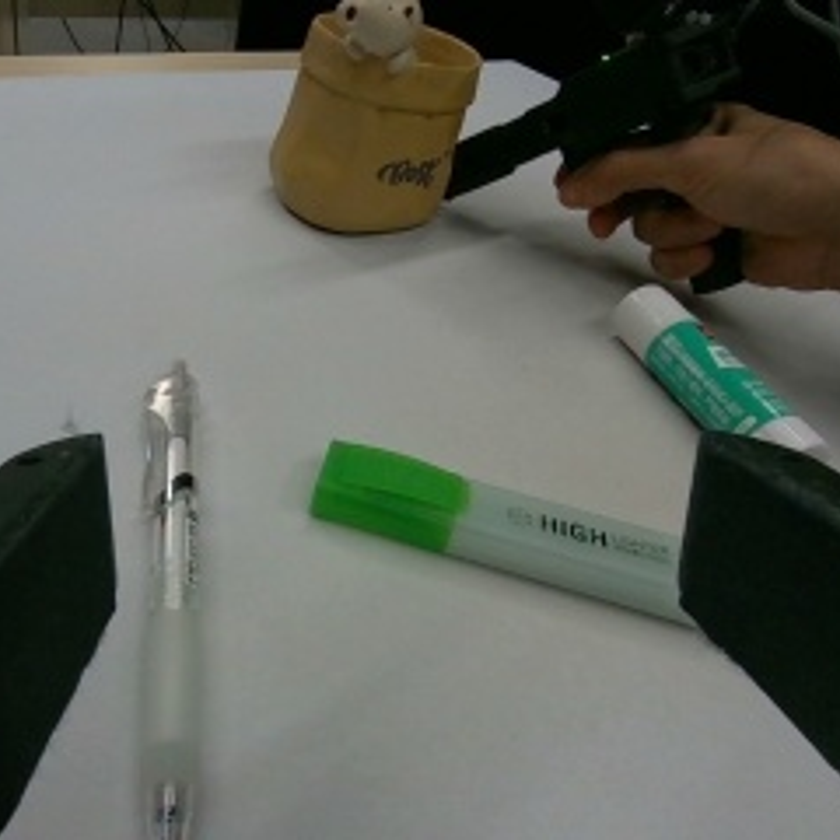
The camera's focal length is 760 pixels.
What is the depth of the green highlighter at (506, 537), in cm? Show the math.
Actual size ≈ 2.2 cm
Endpoints: (497, 569), (519, 495)
Size in pixels = √((519 − 497)² + (569 − 495)²) = 77 px
Depth = focal length × actual size / size in pixels = 760 × 2.2 / 77 = 21.7 cm
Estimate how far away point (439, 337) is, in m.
0.297
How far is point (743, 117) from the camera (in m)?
0.311
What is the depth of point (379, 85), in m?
0.305
